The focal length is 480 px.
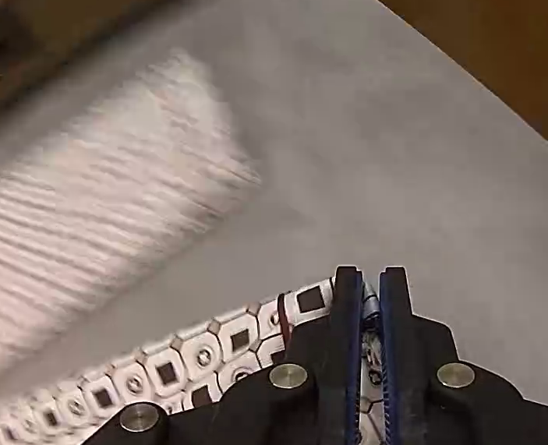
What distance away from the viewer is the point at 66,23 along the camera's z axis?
1512 mm

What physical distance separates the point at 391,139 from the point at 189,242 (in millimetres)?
141

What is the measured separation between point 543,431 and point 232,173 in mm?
276

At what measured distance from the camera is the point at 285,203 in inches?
11.51

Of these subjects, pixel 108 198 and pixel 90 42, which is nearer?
pixel 108 198

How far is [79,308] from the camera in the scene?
1.005ft

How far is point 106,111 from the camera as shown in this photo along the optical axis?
436 millimetres

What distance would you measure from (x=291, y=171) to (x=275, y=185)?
14mm

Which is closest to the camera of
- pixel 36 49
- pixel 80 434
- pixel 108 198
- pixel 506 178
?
pixel 80 434

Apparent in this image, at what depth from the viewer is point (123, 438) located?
7.2 cm

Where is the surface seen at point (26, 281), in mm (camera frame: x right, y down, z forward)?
(-193, 50, 341)

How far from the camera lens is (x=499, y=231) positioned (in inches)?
8.97

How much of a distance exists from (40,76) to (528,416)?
191.5cm

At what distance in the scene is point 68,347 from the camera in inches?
11.53

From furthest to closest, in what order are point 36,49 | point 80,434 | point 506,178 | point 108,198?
point 36,49 → point 108,198 → point 506,178 → point 80,434

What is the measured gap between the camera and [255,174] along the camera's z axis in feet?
1.04

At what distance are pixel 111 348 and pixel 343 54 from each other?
10.62 inches

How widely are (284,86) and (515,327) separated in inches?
9.60

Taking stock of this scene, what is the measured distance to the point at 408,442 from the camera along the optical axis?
0.07 metres

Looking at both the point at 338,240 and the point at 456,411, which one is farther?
the point at 338,240

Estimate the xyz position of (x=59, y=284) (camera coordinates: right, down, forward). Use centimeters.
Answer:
(-15.5, 4.7, 32.6)

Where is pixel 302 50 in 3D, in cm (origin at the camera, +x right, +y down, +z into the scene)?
(2.1, -14.0, 38.1)

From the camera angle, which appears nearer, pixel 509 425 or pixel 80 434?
pixel 509 425
